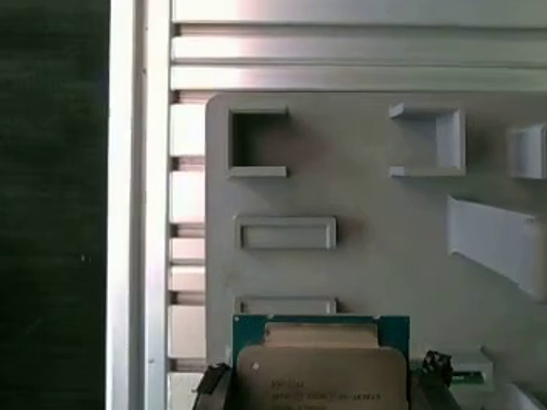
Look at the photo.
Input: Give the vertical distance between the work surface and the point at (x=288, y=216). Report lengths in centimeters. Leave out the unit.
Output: 1.6
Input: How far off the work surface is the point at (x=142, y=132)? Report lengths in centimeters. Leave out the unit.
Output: 0.0
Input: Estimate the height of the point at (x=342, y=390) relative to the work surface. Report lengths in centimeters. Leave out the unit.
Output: 20.9
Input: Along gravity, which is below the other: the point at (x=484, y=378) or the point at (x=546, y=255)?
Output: point at (x=484, y=378)
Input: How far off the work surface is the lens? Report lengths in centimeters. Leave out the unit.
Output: 36.3
